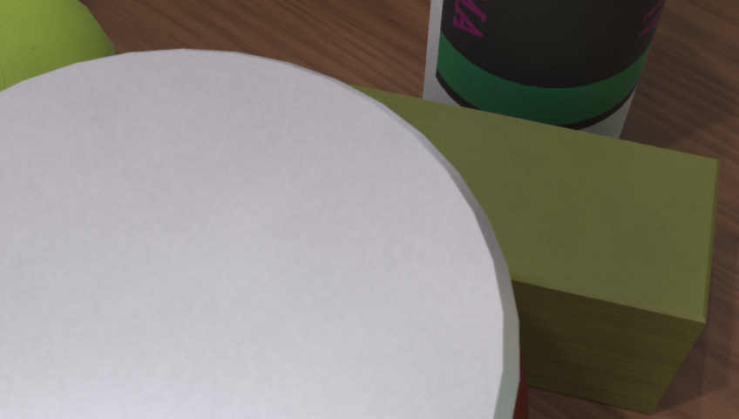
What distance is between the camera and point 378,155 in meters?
0.128

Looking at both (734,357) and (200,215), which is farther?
(734,357)

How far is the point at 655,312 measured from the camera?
0.206 metres

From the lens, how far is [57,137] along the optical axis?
0.129 meters

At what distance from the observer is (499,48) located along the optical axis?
23.0cm

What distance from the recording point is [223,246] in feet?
0.395

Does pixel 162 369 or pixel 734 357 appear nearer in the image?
pixel 162 369

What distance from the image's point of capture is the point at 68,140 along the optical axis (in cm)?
12.8

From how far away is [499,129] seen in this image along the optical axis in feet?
0.749

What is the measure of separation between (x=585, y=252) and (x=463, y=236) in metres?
0.096

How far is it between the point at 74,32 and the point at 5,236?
0.130 metres

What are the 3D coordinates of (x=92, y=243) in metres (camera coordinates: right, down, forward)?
(-0.031, 0.004, 0.121)

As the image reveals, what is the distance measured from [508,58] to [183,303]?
132mm

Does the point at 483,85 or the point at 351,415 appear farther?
the point at 483,85

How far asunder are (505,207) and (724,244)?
0.081 metres

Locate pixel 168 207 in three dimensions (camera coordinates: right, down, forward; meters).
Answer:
(-0.023, 0.000, 0.123)

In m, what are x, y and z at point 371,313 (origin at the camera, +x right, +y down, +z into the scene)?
(0.000, 0.011, 0.116)

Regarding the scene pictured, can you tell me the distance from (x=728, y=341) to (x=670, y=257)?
0.179ft

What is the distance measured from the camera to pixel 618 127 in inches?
10.44

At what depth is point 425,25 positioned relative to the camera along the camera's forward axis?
30.8 centimetres

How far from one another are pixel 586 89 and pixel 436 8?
1.53 inches
